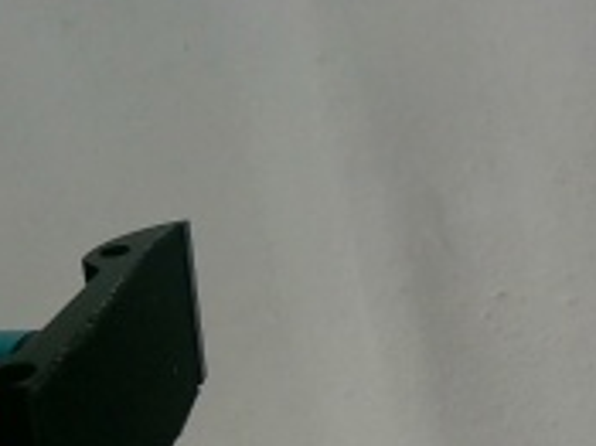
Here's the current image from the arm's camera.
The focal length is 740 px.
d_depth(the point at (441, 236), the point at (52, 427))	128 millimeters.
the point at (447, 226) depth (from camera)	198 millimeters.
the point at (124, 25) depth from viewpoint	199 millimeters.
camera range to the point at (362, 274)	203 millimeters.
